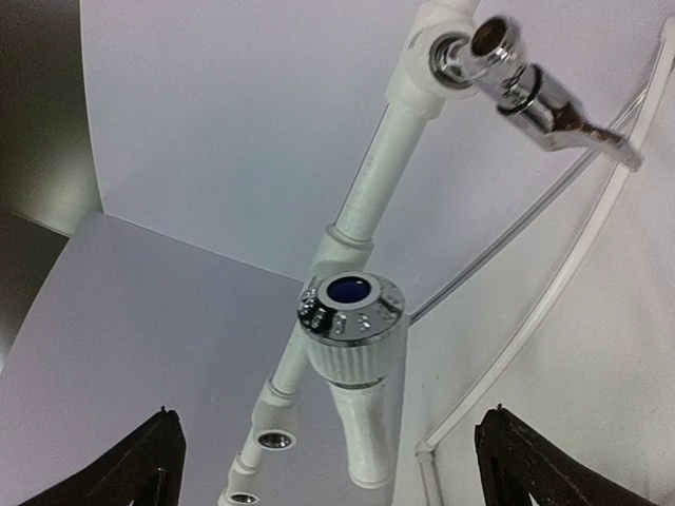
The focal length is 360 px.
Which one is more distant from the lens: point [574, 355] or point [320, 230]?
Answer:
Point [320, 230].
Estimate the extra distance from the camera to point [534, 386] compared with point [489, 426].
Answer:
0.385 m.
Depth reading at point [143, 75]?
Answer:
0.559 m.
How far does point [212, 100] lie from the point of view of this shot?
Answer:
0.596 m.
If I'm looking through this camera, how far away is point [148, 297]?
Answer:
0.829 m.
